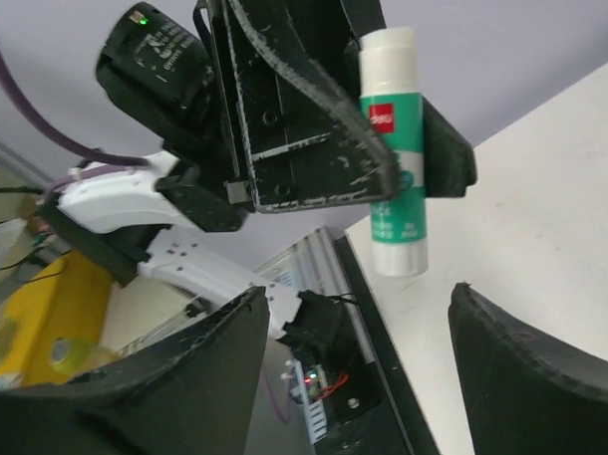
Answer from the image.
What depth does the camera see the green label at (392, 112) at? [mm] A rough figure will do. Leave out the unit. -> 135
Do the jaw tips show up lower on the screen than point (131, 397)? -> no
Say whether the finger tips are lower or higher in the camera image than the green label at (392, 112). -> lower
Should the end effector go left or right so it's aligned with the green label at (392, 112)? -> right
